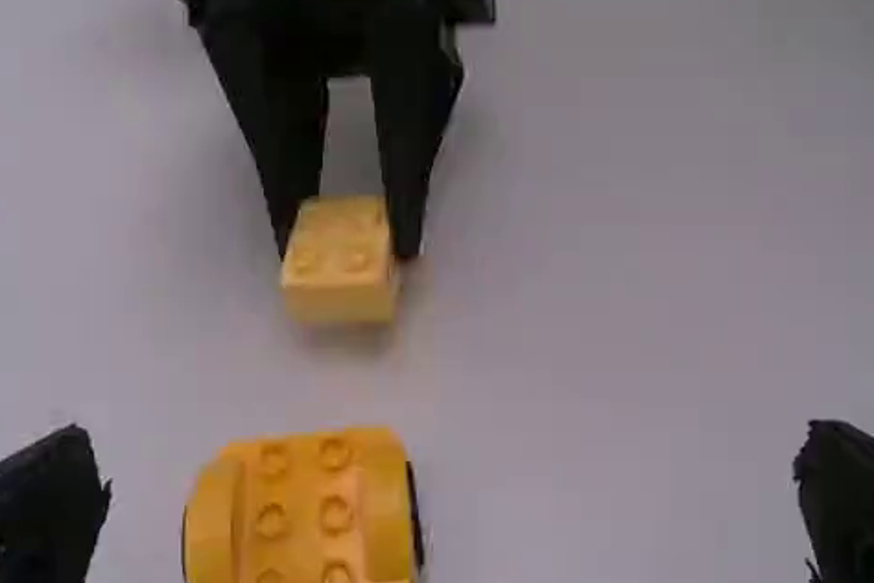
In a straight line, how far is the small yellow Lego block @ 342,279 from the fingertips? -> The small yellow Lego block @ 342,279 sits 5.0 inches from the gripper's fingertips.
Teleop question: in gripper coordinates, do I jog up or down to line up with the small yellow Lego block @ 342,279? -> To aim directly at the small yellow Lego block @ 342,279, the end effector must shift, in its own frame, down.
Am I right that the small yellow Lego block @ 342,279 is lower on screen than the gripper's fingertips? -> No.
